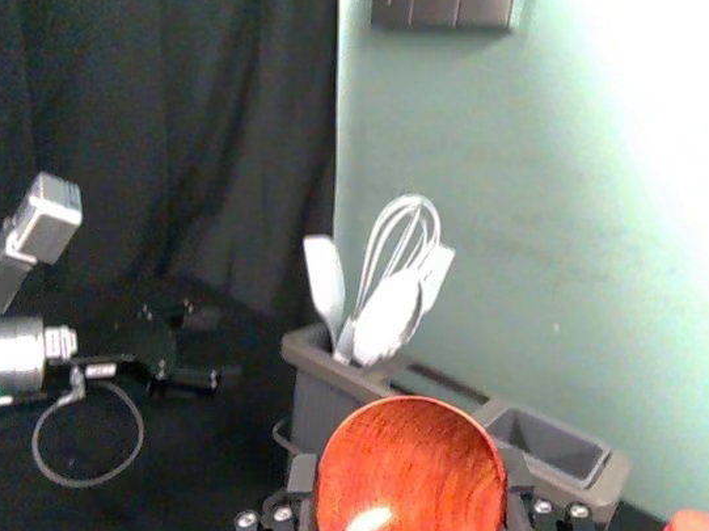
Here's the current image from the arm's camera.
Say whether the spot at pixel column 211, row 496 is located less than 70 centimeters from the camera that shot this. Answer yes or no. yes
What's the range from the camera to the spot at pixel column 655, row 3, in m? 0.665 meters
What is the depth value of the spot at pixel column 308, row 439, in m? 0.384 meters
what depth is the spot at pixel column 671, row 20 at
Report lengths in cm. 65.7 centimeters
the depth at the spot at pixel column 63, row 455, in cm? 45.9 centimeters
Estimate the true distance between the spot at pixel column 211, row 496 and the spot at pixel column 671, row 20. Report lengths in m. 0.771 meters
